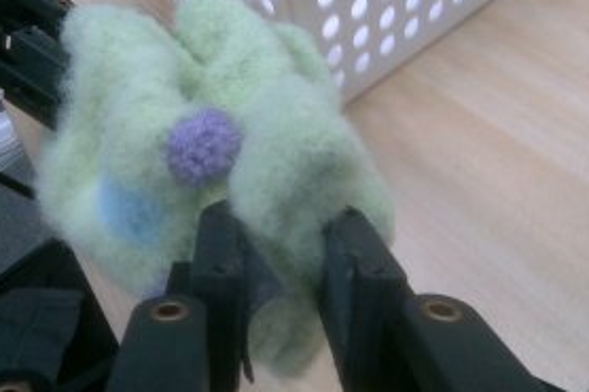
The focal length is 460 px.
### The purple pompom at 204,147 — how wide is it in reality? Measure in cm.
1.7 centimeters.

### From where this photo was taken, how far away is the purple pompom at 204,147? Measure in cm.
9.4 centimeters.

